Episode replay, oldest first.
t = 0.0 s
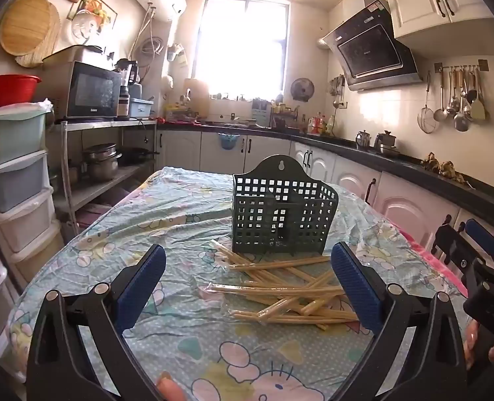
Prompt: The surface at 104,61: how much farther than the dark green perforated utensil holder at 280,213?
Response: 66.3 cm

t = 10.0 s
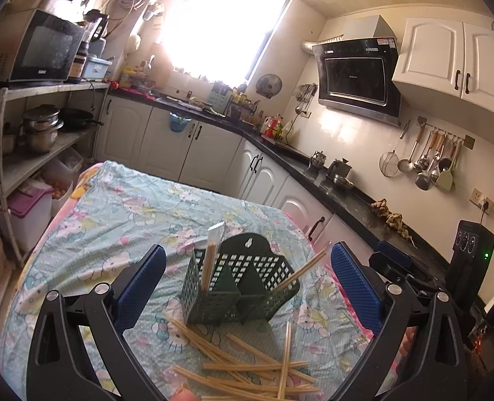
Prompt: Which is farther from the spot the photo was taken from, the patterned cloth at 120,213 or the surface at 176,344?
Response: the patterned cloth at 120,213

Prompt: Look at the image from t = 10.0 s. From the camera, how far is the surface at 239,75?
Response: 197.7 cm

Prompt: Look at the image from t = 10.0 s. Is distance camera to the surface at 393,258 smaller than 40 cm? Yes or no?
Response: yes

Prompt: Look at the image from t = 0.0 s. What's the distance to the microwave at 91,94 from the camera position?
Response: 64.0 cm

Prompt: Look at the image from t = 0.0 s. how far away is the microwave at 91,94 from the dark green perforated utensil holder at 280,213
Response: 98.1 cm

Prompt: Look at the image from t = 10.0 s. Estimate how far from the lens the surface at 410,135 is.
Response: 91.1 cm

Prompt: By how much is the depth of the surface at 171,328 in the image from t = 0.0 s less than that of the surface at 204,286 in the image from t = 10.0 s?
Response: 5.6 cm

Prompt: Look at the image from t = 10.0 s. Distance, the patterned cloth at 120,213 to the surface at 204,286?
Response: 33.0 cm

